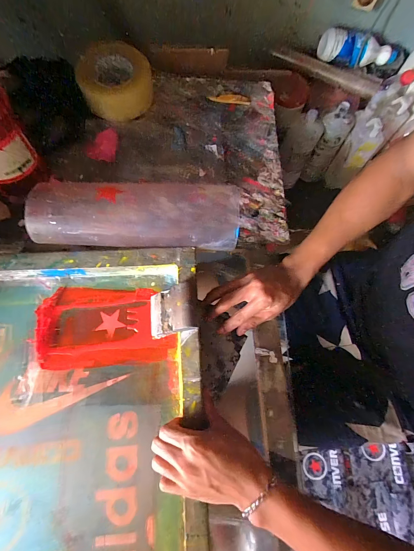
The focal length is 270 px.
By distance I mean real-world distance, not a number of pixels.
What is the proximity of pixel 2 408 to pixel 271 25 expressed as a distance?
103.5cm

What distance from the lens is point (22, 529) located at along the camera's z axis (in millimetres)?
334

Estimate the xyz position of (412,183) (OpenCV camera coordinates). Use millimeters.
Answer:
(278, -126, 370)

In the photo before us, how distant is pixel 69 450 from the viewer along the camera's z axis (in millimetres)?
360

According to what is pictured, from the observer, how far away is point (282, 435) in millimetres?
385

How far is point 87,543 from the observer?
33.5 centimetres

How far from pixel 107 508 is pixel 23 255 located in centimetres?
36.3

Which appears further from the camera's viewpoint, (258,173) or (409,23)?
(409,23)

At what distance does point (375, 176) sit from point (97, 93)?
19.54 inches

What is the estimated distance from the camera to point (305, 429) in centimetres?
42.7

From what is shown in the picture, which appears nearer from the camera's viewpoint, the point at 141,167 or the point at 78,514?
the point at 78,514

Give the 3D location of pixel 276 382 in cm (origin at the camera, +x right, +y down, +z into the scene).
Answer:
(10.4, 16.2, 41.2)

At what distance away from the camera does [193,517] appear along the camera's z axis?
31.3 centimetres

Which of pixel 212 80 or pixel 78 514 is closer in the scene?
pixel 78 514

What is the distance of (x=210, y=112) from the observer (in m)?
0.55

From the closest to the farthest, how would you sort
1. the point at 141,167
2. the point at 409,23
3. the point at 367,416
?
the point at 367,416
the point at 141,167
the point at 409,23

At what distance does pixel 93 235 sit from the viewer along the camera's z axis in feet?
1.30

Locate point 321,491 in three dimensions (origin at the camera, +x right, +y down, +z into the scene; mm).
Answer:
(367, 693, 871)

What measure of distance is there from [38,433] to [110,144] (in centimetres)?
48.4

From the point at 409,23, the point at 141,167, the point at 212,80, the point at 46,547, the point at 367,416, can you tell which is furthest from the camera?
the point at 409,23

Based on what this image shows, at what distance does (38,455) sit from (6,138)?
1.444 ft

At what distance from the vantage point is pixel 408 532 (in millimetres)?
834

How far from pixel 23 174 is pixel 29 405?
0.36m
